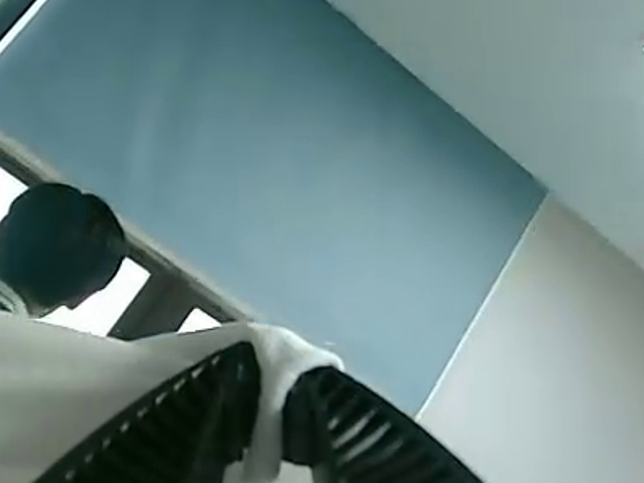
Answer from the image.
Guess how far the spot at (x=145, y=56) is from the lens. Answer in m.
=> 2.66 m
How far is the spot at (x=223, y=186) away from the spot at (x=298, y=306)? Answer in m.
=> 0.52 m
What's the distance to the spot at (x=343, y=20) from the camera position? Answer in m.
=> 2.87 m
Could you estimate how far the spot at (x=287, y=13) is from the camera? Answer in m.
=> 2.81 m
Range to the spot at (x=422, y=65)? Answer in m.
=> 2.83 m
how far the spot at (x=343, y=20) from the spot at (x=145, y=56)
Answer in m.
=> 0.78 m
